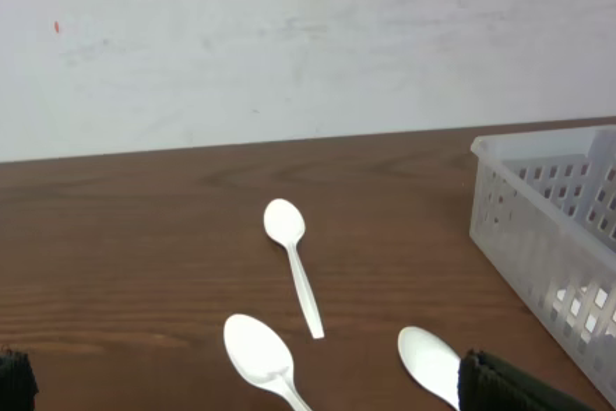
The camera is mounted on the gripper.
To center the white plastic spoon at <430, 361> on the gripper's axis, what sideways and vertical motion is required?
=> Move the gripper 12.2 cm right and 13.7 cm down.
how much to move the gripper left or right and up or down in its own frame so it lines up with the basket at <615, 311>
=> The in-plane displacement from the gripper axis to the basket at <615, 311> amounts to 20.4 cm right and 8.1 cm down.
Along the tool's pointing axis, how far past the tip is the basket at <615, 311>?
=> Roughly 12.6 cm.
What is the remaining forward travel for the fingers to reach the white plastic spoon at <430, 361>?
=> The white plastic spoon at <430, 361>: 14.8 cm.
